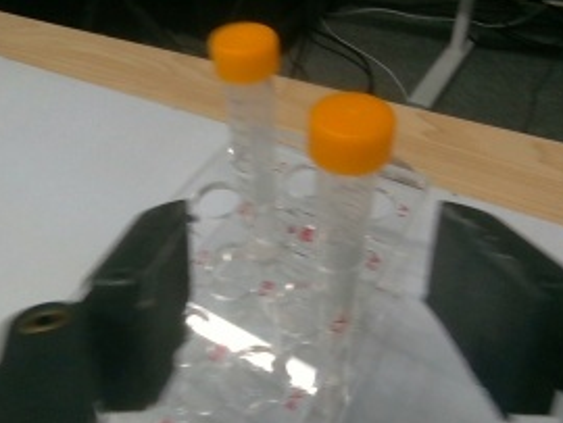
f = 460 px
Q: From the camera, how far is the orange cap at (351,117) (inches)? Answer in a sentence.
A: From where the picture was taken, the orange cap at (351,117) is about 4.2 in away.
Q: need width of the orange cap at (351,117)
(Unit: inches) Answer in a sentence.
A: The real width of the orange cap at (351,117) is roughly 0.8 in.
